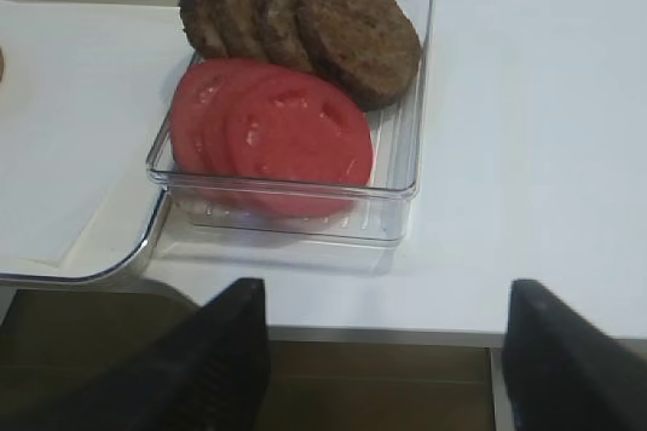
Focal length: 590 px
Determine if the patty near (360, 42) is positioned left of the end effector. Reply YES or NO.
YES
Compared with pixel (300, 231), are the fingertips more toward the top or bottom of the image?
bottom
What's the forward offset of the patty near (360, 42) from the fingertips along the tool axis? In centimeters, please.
about 26.2cm
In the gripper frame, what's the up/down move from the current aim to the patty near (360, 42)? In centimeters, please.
2.5cm up
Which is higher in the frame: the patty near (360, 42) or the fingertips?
the patty near (360, 42)
